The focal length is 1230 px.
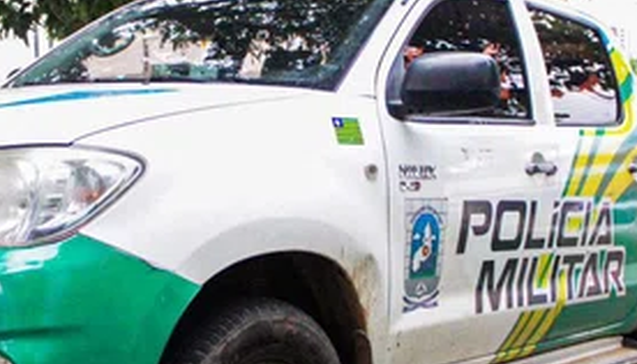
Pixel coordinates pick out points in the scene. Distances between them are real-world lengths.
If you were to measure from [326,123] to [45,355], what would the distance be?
1.18 m

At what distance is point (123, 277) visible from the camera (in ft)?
9.31

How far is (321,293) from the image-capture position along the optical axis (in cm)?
358

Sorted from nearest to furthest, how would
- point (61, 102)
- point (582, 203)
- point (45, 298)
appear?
point (45, 298), point (61, 102), point (582, 203)

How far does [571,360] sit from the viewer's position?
489 centimetres

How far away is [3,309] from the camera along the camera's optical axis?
270 centimetres

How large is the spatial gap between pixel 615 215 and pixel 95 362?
279 centimetres

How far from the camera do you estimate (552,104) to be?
4.77 metres

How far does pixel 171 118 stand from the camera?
316 cm

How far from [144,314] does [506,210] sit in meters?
1.75

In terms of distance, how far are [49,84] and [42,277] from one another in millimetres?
1710

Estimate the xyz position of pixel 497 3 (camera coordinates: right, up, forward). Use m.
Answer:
(0.68, 0.68, 4.70)

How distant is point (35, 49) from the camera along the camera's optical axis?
2162cm

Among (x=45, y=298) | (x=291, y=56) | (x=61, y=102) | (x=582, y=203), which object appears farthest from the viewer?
(x=582, y=203)

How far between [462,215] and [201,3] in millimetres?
1286

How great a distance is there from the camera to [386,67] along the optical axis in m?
3.91

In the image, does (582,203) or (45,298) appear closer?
(45,298)

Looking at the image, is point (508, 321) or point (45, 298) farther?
point (508, 321)

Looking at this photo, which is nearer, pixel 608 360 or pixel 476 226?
pixel 476 226

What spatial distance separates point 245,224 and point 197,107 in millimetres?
374

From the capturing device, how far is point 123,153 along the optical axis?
2.96m

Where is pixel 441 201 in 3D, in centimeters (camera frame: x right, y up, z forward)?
(39, -6, 394)

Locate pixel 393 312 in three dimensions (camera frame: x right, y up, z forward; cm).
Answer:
(23, -40, 373)
